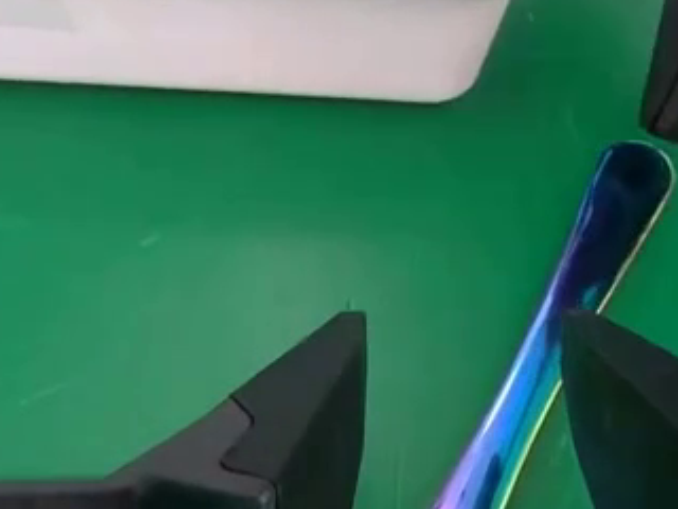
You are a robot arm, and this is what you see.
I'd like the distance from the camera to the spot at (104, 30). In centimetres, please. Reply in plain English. Its depth is about 17.6 centimetres.
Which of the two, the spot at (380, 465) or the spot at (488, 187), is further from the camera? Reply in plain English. My answer is the spot at (488, 187).
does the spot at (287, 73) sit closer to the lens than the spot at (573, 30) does Yes.
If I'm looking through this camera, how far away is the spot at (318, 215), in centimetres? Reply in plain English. Its depth is about 18.0 centimetres.
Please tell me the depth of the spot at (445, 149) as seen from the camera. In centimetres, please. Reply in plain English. Somewhere near 18.9 centimetres.
